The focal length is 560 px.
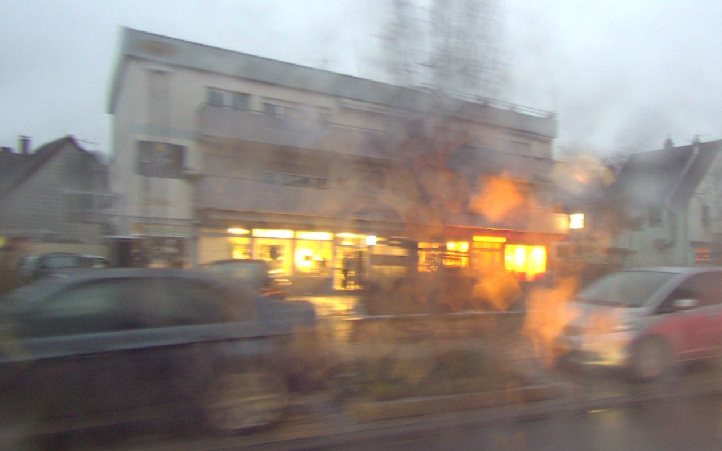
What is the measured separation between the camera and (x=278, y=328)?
5.23m

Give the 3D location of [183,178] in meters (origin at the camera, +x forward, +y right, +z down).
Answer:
(24.51, -7.38, -1.88)

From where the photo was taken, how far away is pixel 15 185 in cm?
3802

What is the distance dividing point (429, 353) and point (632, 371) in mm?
2736

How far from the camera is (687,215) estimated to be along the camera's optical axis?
39.0 meters

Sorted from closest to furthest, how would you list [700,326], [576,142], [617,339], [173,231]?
[617,339]
[700,326]
[576,142]
[173,231]

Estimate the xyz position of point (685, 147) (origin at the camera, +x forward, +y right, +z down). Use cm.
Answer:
(4276, 2555, -594)

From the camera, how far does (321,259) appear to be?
2780 centimetres

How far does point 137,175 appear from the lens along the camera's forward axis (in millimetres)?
23706

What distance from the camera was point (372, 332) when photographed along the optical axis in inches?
400

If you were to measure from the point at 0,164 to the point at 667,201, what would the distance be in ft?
170

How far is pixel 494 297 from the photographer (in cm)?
1246

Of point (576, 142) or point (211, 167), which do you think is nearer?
point (576, 142)

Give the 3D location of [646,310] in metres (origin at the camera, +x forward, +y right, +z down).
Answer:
(7.28, 3.87, 1.10)

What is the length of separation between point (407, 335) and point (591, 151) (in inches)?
288

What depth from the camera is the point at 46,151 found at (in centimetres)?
3905

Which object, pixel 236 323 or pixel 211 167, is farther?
pixel 211 167

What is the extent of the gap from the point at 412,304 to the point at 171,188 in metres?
16.2

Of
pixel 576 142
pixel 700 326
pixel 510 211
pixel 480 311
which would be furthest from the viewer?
pixel 510 211

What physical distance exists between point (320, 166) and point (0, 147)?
1395 inches

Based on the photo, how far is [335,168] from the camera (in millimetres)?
27557

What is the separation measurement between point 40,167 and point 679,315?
1601 inches

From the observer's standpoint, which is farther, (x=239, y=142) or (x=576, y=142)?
(x=239, y=142)
